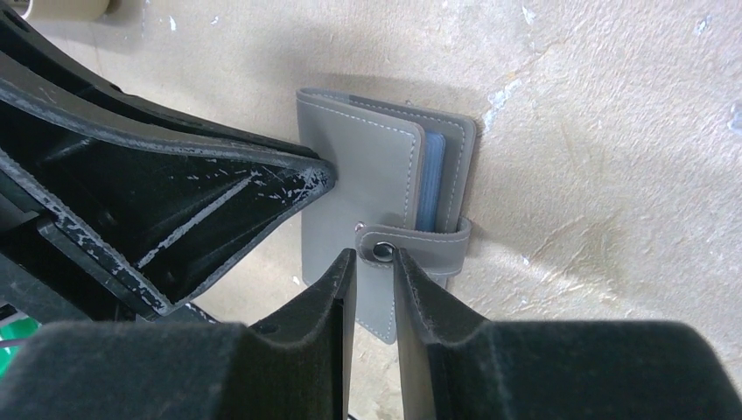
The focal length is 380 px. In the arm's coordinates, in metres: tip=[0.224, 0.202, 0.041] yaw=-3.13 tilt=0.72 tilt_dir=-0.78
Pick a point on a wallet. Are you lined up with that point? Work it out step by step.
Wallet: at (397, 148)
Going straight down, the gripper lands at: (381, 249)
Offset right in the picture: about 0.003 m
Offset up in the picture: about 0.041 m
Picture right, in the arm's axes = (cos(yaw), sin(yaw)) = (cos(-3.13), sin(-3.13)) = (-1.000, -0.012)
Picture up, in the arm's axes = (-sin(yaw), cos(yaw)) = (0.012, -1.000)
Move = offset right * picture right + offset up * picture up = 0.003 * (-1.000, -0.012) + 0.041 * (0.012, -1.000) = (-0.003, -0.041) m
New position = tip + move = (0.224, 0.202) + (-0.003, -0.041) = (0.221, 0.161) m
Distance to move = sqrt((-0.003)^2 + (-0.041)^2) = 0.041 m
Lined up (within 0.02 m)? 0.041 >= 0.02, so no
